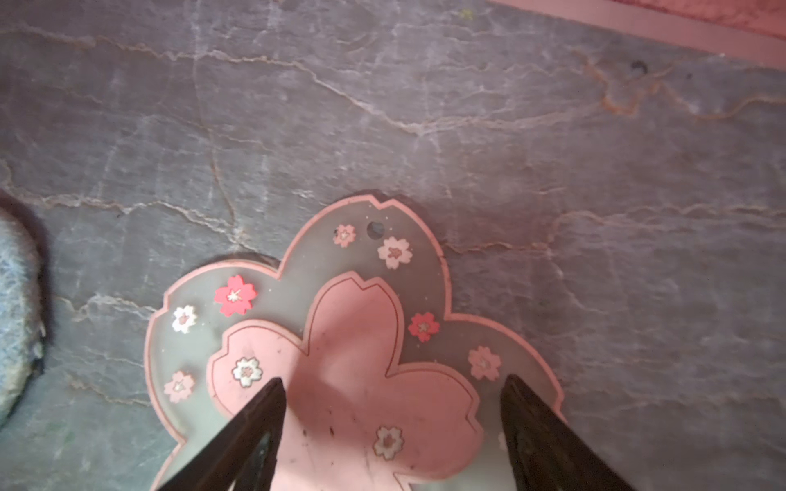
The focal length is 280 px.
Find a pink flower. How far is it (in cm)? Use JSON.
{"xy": [236, 295], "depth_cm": 10.8}
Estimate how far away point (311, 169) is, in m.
0.114
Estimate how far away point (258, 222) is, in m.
0.112
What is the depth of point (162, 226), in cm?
11.4
